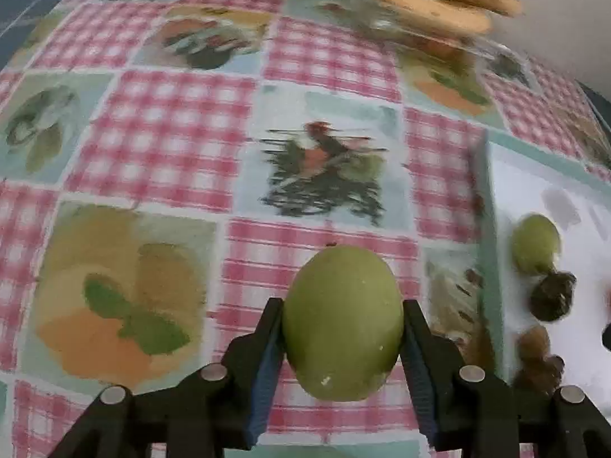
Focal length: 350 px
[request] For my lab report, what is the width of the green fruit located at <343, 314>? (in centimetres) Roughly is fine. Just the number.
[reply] 3
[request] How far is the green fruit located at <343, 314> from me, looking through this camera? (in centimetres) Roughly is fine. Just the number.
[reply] 9
